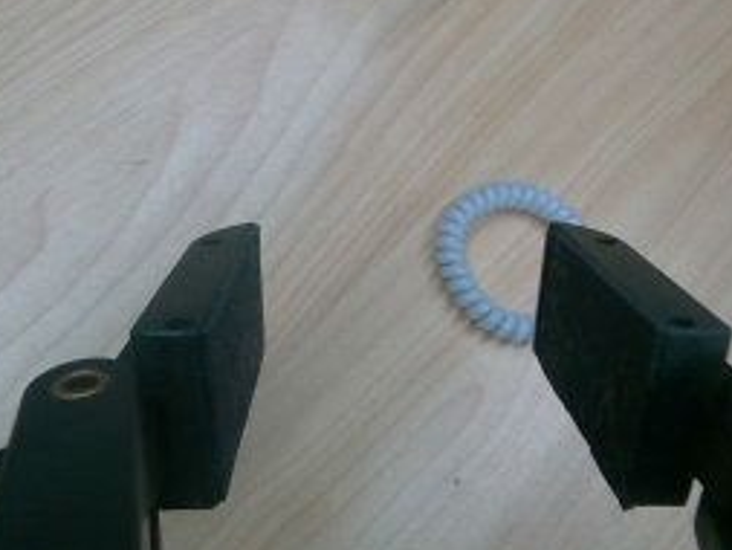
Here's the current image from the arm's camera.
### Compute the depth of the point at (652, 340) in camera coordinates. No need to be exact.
8cm

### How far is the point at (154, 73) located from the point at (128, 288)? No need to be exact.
7cm

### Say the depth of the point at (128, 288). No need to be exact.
18cm

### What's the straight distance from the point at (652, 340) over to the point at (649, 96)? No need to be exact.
18cm

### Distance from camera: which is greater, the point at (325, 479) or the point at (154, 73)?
the point at (154, 73)

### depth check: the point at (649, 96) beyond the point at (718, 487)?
yes

